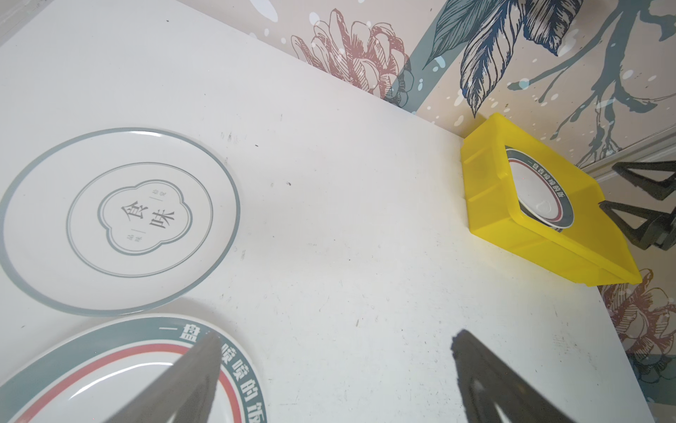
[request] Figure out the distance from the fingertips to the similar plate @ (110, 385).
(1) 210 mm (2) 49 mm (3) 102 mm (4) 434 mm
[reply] 1
